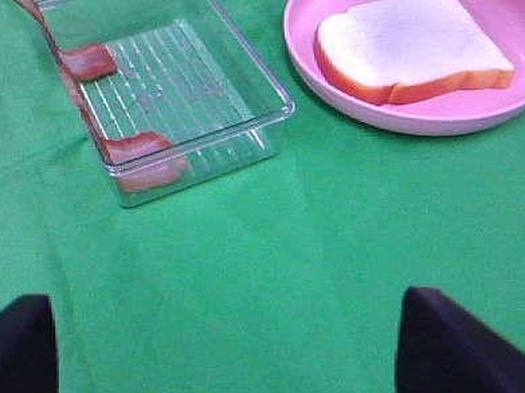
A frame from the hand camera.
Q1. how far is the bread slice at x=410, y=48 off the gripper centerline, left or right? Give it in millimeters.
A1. Probably 148 mm to the right.

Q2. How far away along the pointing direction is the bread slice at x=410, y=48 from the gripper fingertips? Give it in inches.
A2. Still 15.8 in.

